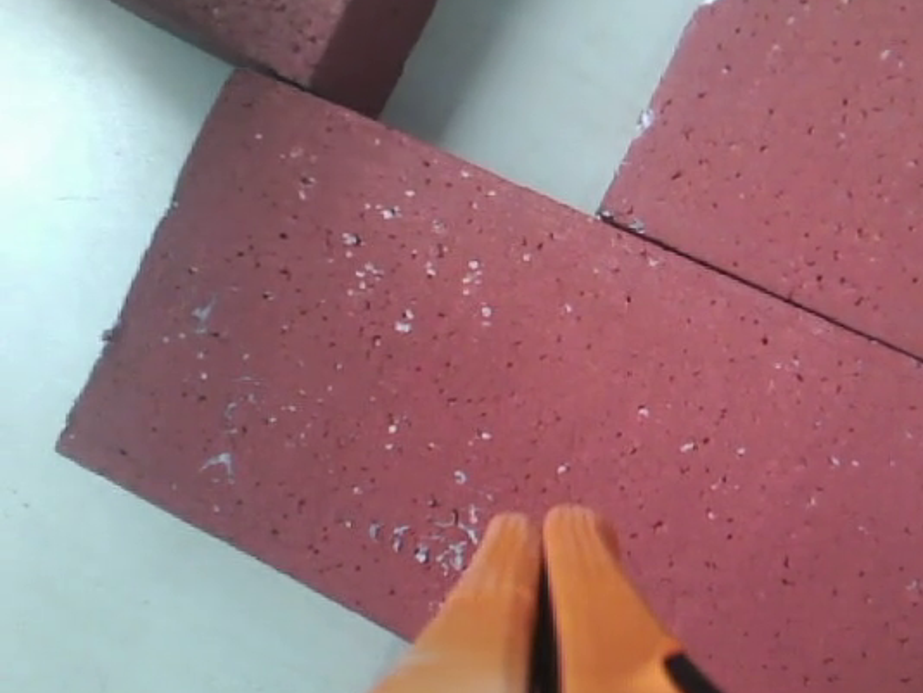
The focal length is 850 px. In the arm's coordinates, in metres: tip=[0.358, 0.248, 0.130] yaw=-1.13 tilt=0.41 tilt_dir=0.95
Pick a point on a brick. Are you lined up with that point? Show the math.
Brick: pixel (374, 349)
Spot straight below the gripper: (620, 474)
Error right in the picture ≈ -0.066 m
Error up in the picture ≈ 0.031 m
Picture right, in the arm's axes = (cos(yaw), sin(yaw)) = (cos(-1.13), sin(-1.13)) = (0.427, -0.904)
Picture up, in the arm's axes = (-sin(yaw), cos(yaw)) = (0.904, 0.427)
Move = error right × picture right + error up × picture up = -0.066 × (0.427, -0.904) + 0.031 × (0.904, 0.427) = (0.000, 0.073) m
New position = tip + move = (0.358, 0.248) + (0.000, 0.073) = (0.358, 0.321) m
Length of the move = √(0.000² + 0.073²) = 0.073 m
Lined up (within 0.02 m)? 0.073 ≥ 0.02, so no
